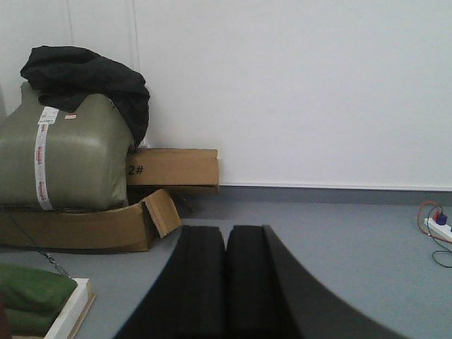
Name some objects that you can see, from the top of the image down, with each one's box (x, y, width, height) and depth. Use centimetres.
1. black cloth: [20, 46, 130, 100]; 160.0 cm
2. green duffel bag: [0, 83, 133, 127]; 149.0 cm
3. brown cardboard box: [126, 148, 93, 45]; 177.5 cm
4. open cardboard box: [0, 148, 219, 104]; 177.5 cm
5. brown cardboard box: [0, 189, 182, 62]; 157.1 cm
6. blue plug: [435, 212, 12, 13]; 184.0 cm
7. white power strip: [424, 218, 28, 32]; 176.6 cm
8. green folded cloth: [0, 263, 77, 48]; 114.7 cm
9. white shallow box: [13, 278, 82, 61]; 116.1 cm

